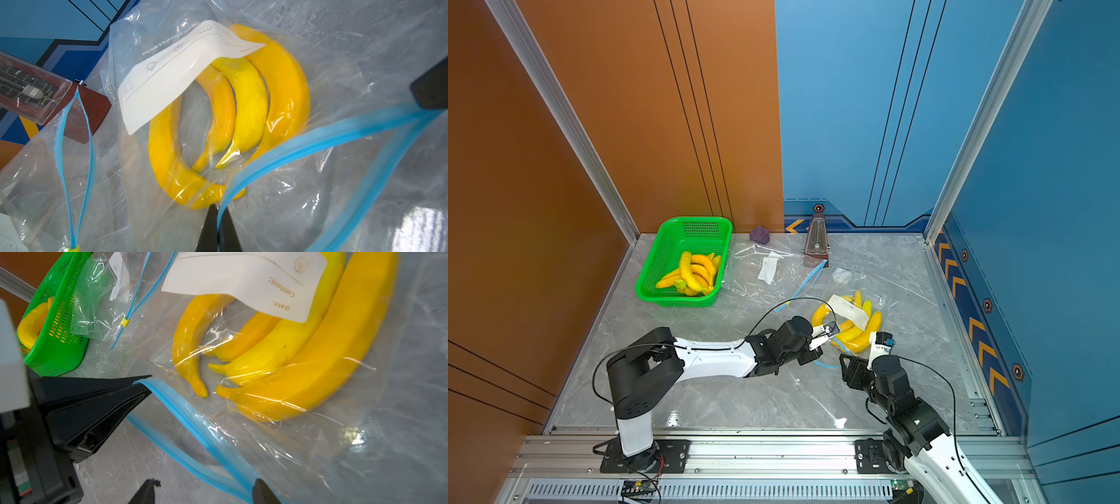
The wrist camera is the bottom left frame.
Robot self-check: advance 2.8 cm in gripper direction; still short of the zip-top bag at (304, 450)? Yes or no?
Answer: yes
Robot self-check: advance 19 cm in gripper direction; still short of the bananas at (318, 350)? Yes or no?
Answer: no
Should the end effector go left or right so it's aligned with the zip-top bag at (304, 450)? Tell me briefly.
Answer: To center on the zip-top bag at (304, 450), the arm must translate right.
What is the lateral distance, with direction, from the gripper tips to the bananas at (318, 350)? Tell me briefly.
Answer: Laterally, the bananas at (318, 350) lies away from the gripper tips by 89 mm right.
